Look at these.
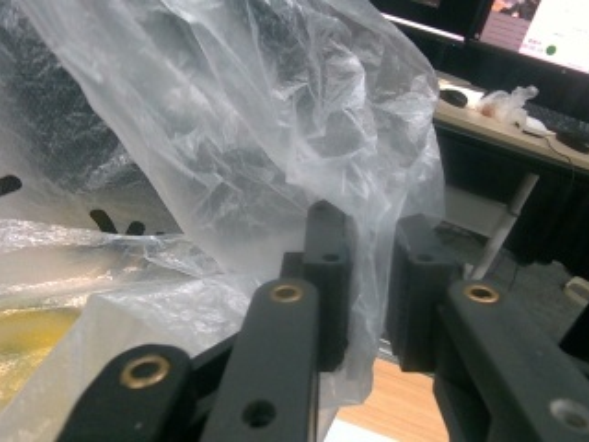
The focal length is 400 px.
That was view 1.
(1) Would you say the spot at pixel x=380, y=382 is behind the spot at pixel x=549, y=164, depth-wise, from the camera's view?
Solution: Nope
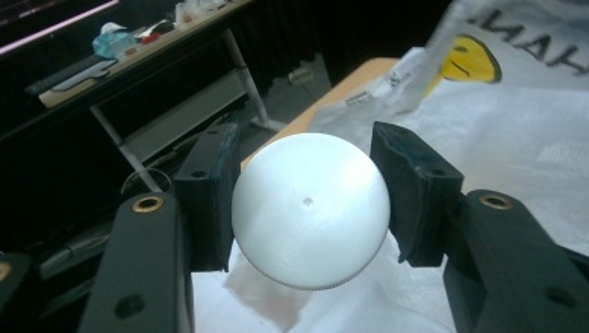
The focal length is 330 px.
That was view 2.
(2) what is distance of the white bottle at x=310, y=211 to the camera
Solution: 9.2 cm
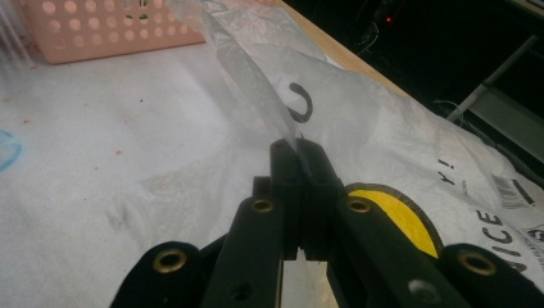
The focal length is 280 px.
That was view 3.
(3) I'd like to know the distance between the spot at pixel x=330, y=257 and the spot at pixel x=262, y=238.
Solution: 2.9 cm
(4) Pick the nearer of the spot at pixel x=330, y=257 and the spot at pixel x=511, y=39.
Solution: The spot at pixel x=330, y=257
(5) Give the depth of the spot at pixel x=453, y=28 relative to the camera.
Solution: 142.2 cm
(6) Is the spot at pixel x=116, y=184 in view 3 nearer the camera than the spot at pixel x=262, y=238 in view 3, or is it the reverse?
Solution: The spot at pixel x=262, y=238 in view 3
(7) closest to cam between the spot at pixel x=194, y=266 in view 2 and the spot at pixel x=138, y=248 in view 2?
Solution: The spot at pixel x=138, y=248 in view 2
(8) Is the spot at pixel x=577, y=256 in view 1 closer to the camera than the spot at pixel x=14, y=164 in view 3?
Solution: Nope
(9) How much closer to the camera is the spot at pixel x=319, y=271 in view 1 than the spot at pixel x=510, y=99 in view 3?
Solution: 118.0 cm
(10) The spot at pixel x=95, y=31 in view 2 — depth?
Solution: 133.7 cm
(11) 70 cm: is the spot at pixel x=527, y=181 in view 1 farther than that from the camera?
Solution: Yep
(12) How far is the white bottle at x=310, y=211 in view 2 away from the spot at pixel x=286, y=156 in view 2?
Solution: 1.8 cm
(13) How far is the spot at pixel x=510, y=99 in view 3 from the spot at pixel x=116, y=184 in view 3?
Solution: 162.6 cm
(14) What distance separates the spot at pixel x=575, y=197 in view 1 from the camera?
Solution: 161.9 cm
